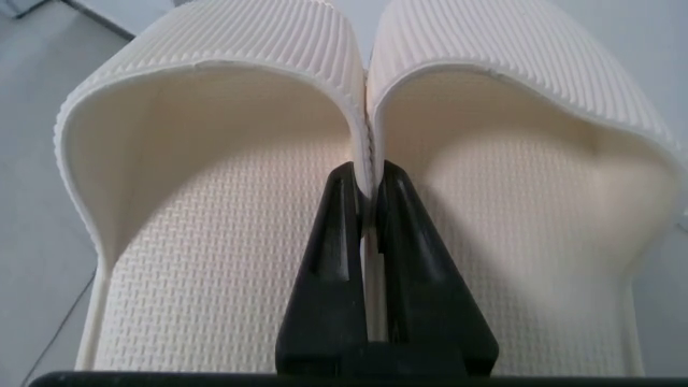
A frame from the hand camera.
How far does the camera sit from the surface at (x=307, y=148)? Answer in inches.
Answer:
About 8.9 in
Distance between the surface at (x=155, y=127) and the surface at (x=313, y=184) please
Answer in inches.
Answer:
About 4.2 in
distance from the surface at (x=460, y=172) to the surface at (x=307, y=148)? Answer in inches.
Answer:
About 3.8 in
